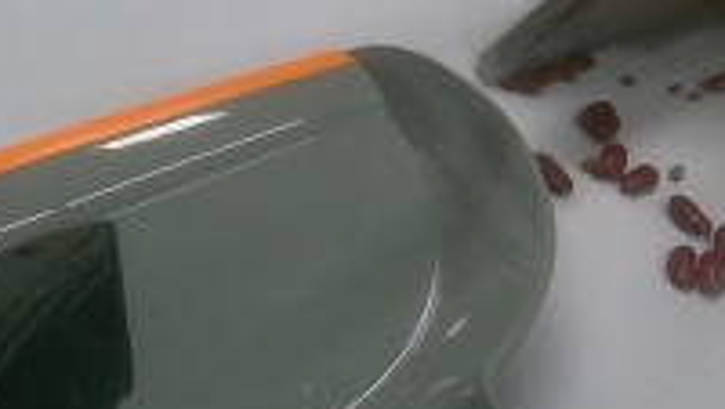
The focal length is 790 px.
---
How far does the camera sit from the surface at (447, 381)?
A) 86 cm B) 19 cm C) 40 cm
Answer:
B
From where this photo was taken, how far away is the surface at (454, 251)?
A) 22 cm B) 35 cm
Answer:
A
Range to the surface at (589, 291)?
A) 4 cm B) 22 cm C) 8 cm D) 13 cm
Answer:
B
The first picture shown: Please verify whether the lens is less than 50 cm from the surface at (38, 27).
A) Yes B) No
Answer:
A
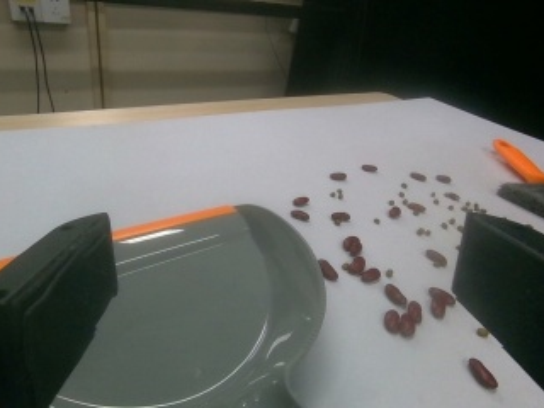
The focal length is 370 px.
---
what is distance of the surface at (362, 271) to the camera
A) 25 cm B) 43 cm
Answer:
A
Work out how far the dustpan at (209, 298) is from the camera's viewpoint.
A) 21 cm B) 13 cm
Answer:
A
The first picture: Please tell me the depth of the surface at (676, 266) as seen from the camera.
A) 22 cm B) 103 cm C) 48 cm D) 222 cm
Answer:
A
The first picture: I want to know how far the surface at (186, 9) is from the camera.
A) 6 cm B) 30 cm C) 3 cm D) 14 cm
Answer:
B
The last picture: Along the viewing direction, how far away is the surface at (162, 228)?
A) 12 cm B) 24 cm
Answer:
B
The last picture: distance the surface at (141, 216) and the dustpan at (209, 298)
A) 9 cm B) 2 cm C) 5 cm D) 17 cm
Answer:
A
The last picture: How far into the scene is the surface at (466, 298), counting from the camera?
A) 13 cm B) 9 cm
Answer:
B
